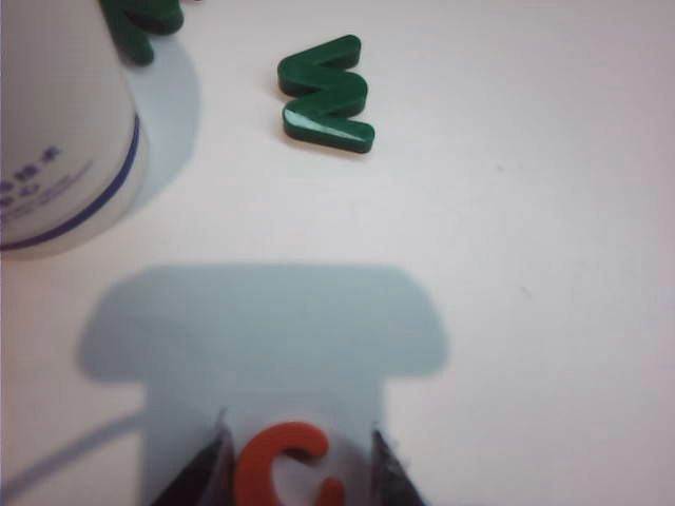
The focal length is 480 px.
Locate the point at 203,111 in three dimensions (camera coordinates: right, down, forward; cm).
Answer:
(-3.7, -3.7, 12.7)

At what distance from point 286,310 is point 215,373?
0.021m

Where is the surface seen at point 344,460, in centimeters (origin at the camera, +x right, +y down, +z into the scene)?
(0.0, 4.6, 10.7)

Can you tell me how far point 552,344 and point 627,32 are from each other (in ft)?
0.325

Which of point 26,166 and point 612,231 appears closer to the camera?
point 26,166

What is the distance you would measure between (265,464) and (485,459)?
1.95 inches

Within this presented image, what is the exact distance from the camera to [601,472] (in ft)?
0.363

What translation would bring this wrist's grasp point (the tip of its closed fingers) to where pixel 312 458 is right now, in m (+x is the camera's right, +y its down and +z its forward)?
(0.002, 0.008, 0.011)

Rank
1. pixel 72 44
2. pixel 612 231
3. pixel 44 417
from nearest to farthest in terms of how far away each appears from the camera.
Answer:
pixel 72 44 → pixel 44 417 → pixel 612 231

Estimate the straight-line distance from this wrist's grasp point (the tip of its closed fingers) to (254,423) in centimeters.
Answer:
1.6

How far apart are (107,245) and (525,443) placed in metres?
0.109

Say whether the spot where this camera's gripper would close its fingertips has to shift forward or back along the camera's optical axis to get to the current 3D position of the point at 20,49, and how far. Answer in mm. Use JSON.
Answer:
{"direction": "back", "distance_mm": 36}

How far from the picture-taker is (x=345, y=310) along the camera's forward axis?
0.116 meters

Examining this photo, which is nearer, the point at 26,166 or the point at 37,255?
the point at 26,166

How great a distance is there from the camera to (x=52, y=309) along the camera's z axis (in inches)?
4.35

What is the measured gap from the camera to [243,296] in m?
0.115

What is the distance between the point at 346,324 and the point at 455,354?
2.7cm

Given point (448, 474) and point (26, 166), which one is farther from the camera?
point (448, 474)

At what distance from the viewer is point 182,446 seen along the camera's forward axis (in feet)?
0.345

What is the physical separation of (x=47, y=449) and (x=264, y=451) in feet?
0.152

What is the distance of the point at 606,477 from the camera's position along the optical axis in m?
0.110

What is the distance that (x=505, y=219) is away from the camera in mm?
125

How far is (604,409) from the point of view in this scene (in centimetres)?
11.5

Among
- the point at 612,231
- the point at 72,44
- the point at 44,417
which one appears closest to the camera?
the point at 72,44

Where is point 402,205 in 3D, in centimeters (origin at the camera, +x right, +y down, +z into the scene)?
(1.5, -1.2, 12.4)

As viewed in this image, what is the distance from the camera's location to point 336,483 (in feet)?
0.343

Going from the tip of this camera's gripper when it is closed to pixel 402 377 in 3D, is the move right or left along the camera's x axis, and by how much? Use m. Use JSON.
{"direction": "right", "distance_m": 0.023}
